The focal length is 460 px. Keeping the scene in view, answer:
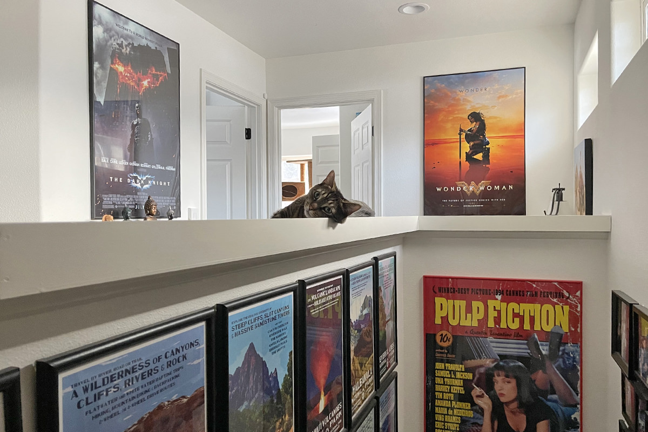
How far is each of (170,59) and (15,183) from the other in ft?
4.40

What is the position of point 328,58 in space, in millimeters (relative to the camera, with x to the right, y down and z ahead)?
(35, -1373, 4031)

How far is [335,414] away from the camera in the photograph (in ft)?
5.00

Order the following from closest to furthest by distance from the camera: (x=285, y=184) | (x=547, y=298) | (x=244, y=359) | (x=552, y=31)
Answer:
(x=244, y=359) → (x=547, y=298) → (x=552, y=31) → (x=285, y=184)

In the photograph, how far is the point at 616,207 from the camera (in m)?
1.84

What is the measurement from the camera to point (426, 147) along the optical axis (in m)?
3.74

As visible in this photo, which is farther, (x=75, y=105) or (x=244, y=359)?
(x=75, y=105)

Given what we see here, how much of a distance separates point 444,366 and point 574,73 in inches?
94.3

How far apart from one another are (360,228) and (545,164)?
103 inches

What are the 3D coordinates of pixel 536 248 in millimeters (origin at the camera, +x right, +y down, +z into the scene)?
(1008, 155, 2201)

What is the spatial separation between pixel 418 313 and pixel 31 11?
2298mm

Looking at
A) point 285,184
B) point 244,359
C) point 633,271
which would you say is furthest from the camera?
point 285,184

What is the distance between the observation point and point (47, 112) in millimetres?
2096

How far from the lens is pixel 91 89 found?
2.32 metres

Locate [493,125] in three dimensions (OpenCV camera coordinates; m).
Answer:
(1.31, -0.70, 3.59)

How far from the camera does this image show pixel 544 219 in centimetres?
207

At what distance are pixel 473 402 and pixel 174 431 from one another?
71.9 inches

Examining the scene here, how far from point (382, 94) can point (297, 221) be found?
3.04m

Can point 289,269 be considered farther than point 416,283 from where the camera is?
No

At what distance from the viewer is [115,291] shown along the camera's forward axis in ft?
2.28

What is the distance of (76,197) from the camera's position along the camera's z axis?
2.24m

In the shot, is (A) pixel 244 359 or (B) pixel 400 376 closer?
(A) pixel 244 359

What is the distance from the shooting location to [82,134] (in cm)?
227
